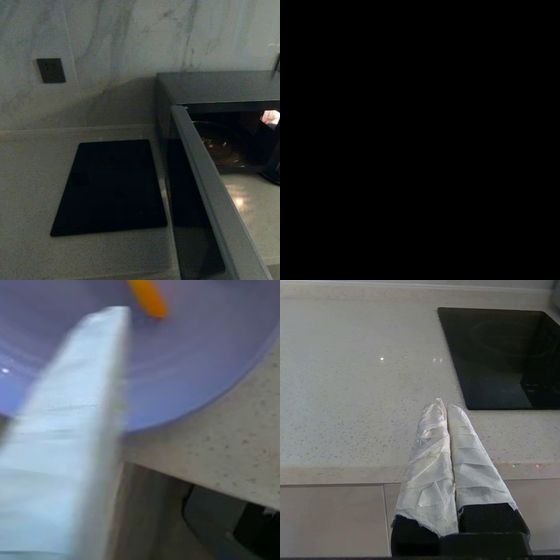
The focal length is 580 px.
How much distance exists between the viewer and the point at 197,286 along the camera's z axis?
0.237 metres

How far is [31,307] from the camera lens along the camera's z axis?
264 mm

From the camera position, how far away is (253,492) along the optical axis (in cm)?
28.6

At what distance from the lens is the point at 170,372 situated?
0.251 m

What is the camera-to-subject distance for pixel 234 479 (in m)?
0.286

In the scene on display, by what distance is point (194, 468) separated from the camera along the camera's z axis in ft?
0.948

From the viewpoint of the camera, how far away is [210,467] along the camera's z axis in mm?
286

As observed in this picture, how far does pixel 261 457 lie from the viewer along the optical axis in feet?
0.902

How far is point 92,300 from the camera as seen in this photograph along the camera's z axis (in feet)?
0.836
